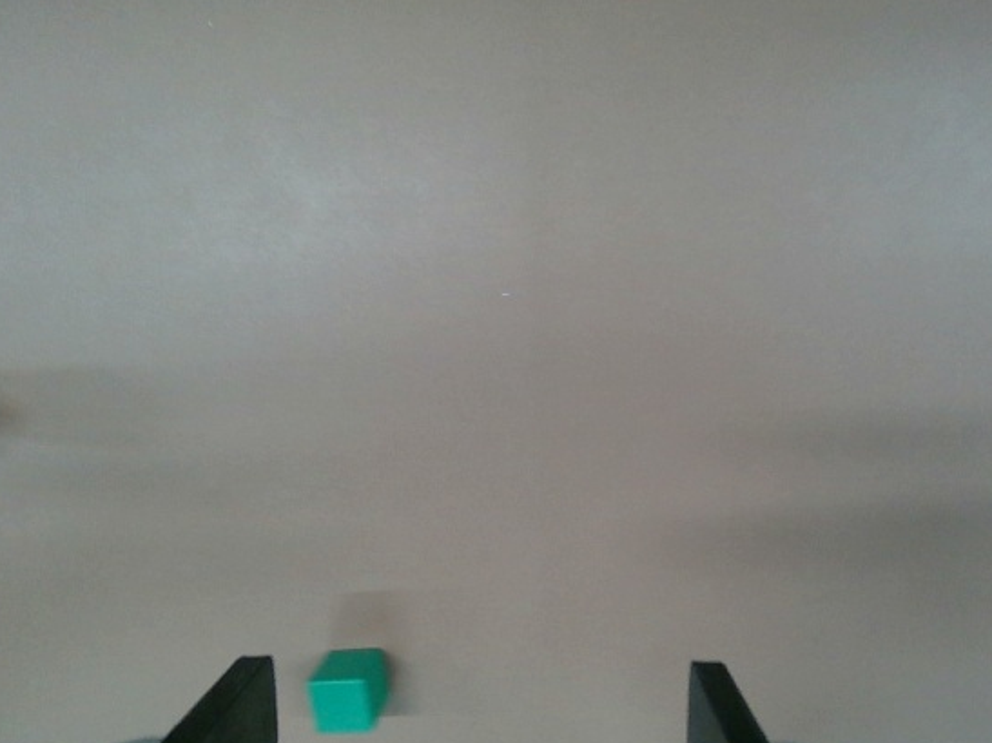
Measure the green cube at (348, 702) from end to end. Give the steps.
Actual size ≈ 6.7 cm
Opposite edges: (348, 649), (348, 731)
Apparent size = 731 - 649 = 82 px
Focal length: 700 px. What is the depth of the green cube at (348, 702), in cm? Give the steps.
Depth = focal length × actual size / apparent size = 700 × 6.7 / 82 = 57.2 cm
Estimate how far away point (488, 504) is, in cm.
57.9
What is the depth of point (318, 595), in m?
0.608
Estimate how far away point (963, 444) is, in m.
0.541
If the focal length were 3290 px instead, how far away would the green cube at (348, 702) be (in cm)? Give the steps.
Depth = focal length × actual size / apparent size = 3290 × 6.7 / 82 = 268.8 cm
